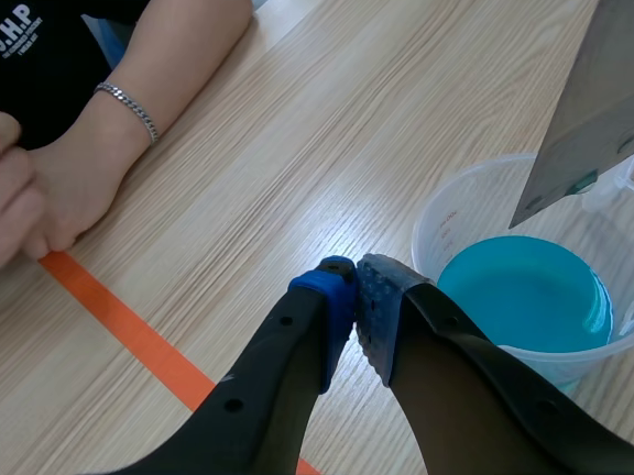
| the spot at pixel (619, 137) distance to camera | 10 cm |
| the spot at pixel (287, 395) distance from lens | 8 cm |
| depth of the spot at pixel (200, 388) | 25 cm |
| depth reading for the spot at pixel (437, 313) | 9 cm |
